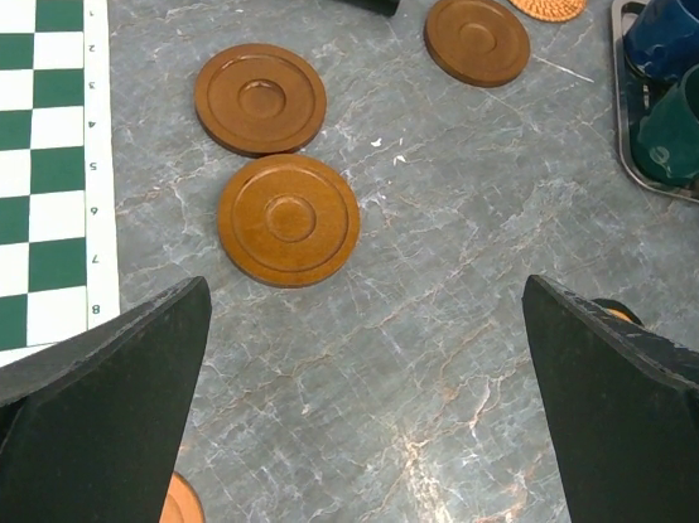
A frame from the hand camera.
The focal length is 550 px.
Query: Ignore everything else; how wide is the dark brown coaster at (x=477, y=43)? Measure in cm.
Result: About 10.8 cm
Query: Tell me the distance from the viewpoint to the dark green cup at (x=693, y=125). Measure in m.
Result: About 0.460 m
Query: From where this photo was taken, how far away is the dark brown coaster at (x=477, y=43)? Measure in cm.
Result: About 54.3 cm
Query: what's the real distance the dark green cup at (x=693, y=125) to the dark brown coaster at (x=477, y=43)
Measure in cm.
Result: About 21.0 cm
